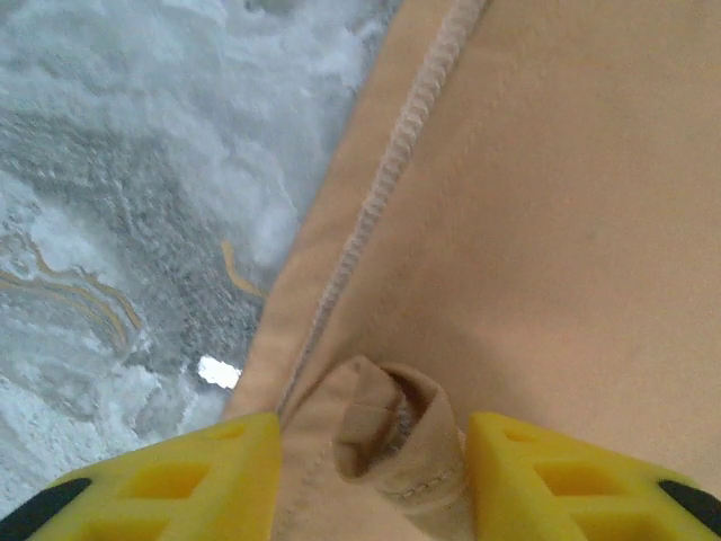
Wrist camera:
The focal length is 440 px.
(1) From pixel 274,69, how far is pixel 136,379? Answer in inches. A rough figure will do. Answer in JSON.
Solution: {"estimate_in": 4}
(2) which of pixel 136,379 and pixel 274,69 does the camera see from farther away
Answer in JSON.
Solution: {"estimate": "pixel 136,379"}
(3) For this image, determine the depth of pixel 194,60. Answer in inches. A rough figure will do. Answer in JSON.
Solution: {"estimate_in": 4}
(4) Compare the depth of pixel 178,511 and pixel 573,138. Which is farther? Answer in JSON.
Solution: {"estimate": "pixel 573,138"}
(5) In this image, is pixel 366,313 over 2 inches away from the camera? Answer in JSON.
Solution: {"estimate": true}
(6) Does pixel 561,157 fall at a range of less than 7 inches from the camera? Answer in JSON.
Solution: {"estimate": true}
